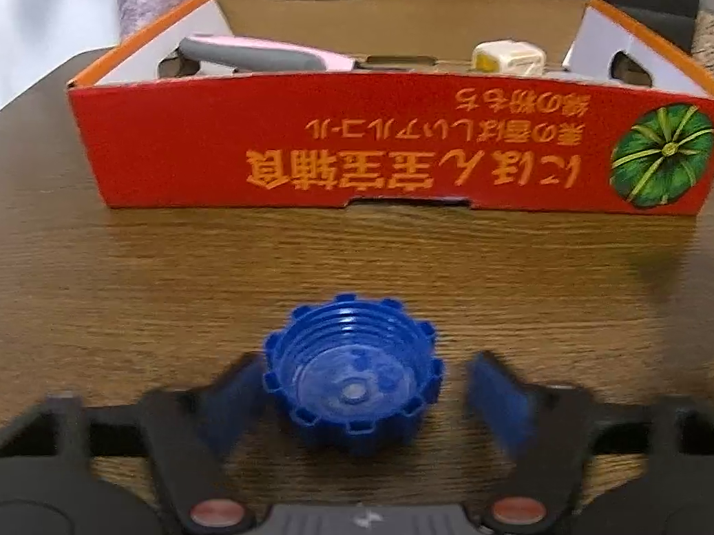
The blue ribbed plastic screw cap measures 5 cm across.
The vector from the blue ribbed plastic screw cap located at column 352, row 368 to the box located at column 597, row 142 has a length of 15 cm.
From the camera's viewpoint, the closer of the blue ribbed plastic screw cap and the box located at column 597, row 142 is the blue ribbed plastic screw cap.
